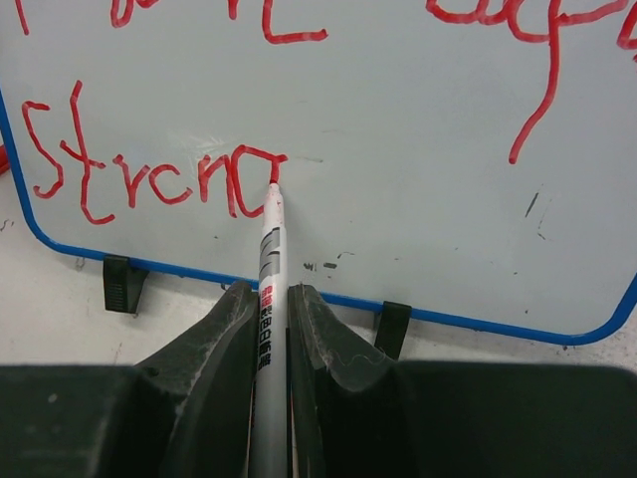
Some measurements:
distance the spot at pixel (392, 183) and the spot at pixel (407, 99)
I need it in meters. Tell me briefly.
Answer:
roughly 0.034 m
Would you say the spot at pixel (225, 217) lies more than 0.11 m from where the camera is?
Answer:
Yes
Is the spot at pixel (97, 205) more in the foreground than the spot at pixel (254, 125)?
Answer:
No
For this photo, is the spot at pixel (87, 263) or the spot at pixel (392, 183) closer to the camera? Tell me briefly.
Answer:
The spot at pixel (392, 183), I think.
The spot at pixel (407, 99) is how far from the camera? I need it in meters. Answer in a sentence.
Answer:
I'd say 0.165 m.
